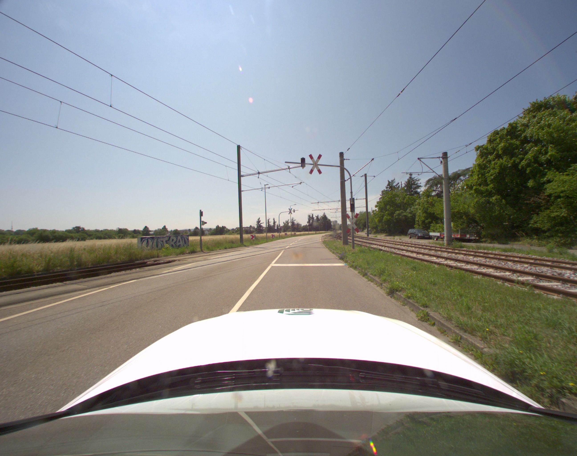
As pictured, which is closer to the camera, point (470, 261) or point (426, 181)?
point (470, 261)

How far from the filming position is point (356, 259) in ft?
29.8

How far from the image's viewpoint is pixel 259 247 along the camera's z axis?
63.7ft

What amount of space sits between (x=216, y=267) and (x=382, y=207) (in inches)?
1833

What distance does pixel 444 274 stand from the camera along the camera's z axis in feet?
18.0

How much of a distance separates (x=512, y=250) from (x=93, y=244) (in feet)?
74.4

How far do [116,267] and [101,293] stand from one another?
6.57 meters

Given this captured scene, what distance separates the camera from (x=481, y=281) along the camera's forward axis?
187 inches

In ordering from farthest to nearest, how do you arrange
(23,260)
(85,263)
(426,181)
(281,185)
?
1. (426,181)
2. (281,185)
3. (85,263)
4. (23,260)

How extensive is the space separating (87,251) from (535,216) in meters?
29.9

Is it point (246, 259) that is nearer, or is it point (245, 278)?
point (245, 278)

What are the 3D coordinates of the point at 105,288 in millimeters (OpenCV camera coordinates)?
(-4968, 1625, 5738)

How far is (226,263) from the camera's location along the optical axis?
9853 millimetres

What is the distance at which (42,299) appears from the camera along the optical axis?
500 cm

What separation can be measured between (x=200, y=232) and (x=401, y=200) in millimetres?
41902

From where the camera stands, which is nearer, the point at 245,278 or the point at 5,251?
the point at 245,278

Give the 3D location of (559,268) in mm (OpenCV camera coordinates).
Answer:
(8979, 1387, 7266)

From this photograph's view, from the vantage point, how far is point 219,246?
20.4 meters

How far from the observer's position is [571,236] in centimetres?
1401

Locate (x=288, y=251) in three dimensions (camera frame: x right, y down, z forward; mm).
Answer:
(-256, 1695, 14761)

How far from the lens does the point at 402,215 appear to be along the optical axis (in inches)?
1714

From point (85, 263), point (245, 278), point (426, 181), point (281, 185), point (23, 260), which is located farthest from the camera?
point (426, 181)

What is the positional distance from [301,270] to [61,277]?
970cm
